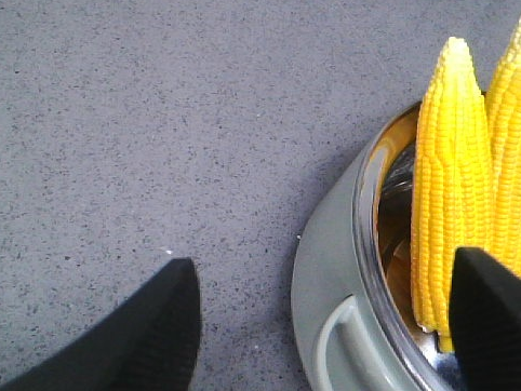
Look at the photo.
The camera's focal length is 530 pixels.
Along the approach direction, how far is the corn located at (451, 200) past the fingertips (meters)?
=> 0.181 meters
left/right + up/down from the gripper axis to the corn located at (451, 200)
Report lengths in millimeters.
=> 78 millimeters to the right, 69 millimeters down
